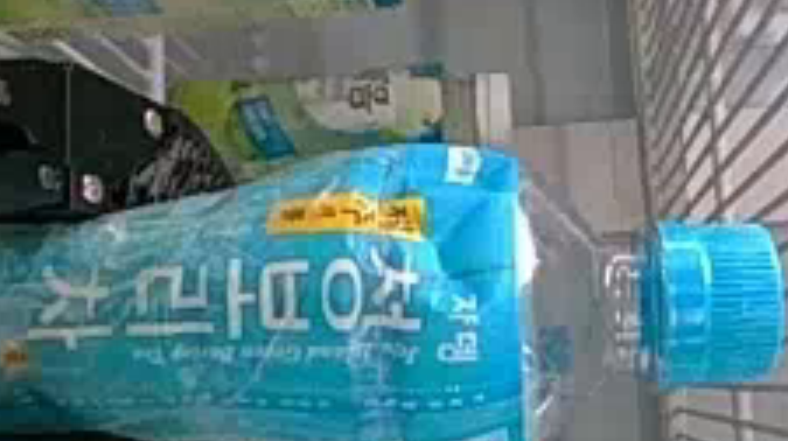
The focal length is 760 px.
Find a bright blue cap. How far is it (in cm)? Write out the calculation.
Pixel: (709, 281)
Edges: (712, 225), (712, 383)
Size in the image = 383 − 225 = 158 px
Physical size ≈ 2.9 cm
Distance = focal length × physical size / size in the image = 760 × 2.9 / 158 = 13.9 cm
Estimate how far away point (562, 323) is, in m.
0.130
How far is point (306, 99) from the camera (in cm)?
38.2
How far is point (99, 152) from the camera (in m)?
0.139
